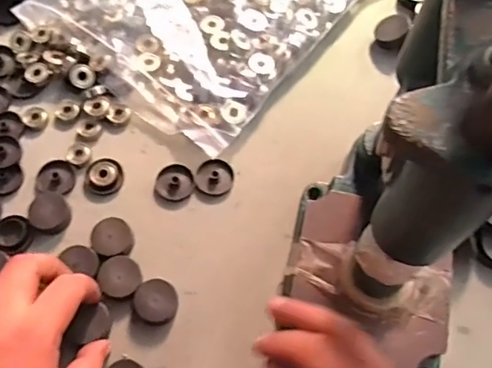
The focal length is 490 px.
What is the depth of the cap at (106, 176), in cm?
42.0
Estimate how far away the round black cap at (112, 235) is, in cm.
39.6
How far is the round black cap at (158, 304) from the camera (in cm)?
37.4
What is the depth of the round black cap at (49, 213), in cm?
40.6
